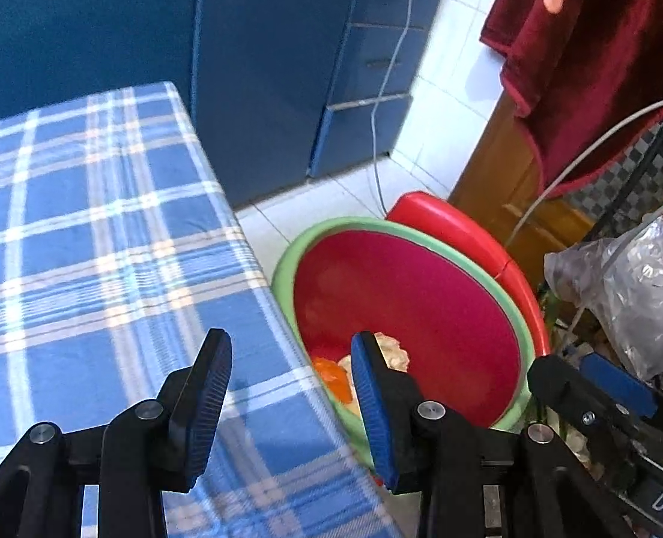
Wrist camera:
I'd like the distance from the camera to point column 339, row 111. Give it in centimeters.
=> In this image, the depth of point column 339, row 111 is roughly 94.1 cm.
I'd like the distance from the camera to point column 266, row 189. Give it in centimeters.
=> In this image, the depth of point column 266, row 189 is roughly 100.7 cm.
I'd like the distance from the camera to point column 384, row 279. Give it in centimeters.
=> In this image, the depth of point column 384, row 279 is roughly 42.4 cm.
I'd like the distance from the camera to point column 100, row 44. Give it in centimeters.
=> In this image, the depth of point column 100, row 44 is roughly 40.5 cm.
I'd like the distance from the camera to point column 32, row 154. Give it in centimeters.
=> In this image, the depth of point column 32, row 154 is roughly 23.1 cm.
